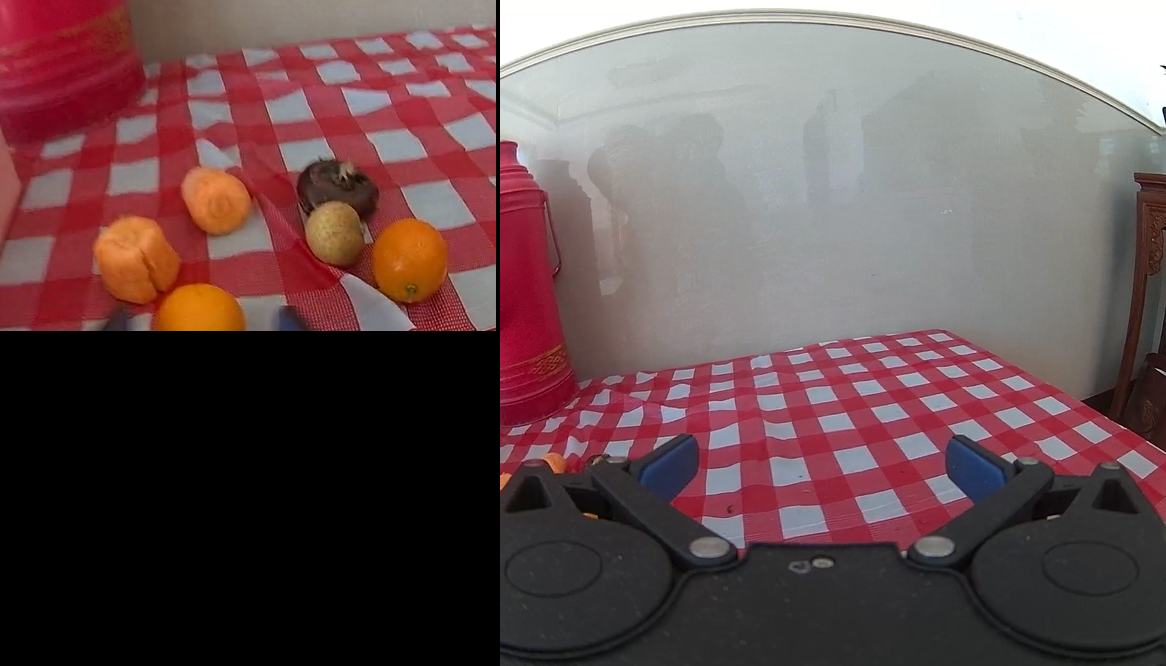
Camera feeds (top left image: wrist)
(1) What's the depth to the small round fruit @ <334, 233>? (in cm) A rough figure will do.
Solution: 19cm
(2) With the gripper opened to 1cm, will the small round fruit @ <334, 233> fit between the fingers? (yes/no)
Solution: No
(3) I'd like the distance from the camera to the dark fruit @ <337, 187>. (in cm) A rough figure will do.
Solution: 21cm
